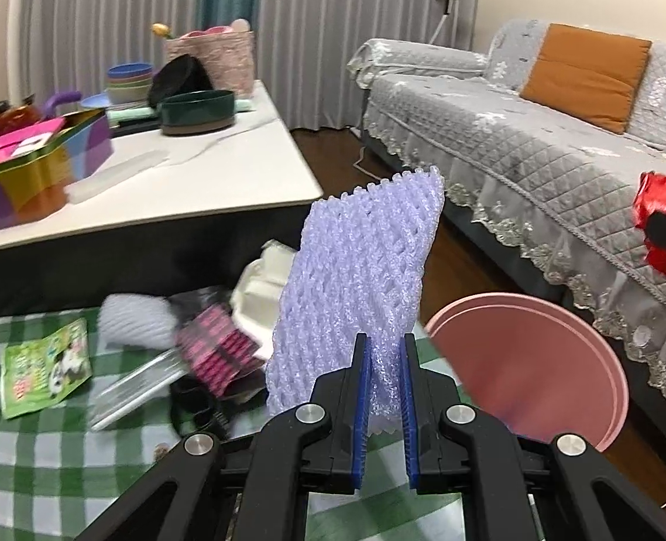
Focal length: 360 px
Query: Which one is less deep in the scene, point (x=526, y=130) or point (x=420, y=126)?
Result: Point (x=526, y=130) is closer.
Query: Would point (x=172, y=376) be more than 0.4 meters from the camera in this shot?
Result: no
Query: What's the camera's distance to point (x=191, y=47) (metres)?
Result: It's 0.668 meters away.
Query: Which is farther from the spot the photo was taken from, point (x=225, y=218) or point (x=512, y=382)?
Result: Point (x=512, y=382) is further.
Query: Give me the depth of point (x=82, y=284). Answer in metres.
Result: About 0.315 meters.
Query: How much is the distance from point (x=420, y=126) to point (x=191, y=47) (metres)?
Result: Around 0.780 meters, point to point.
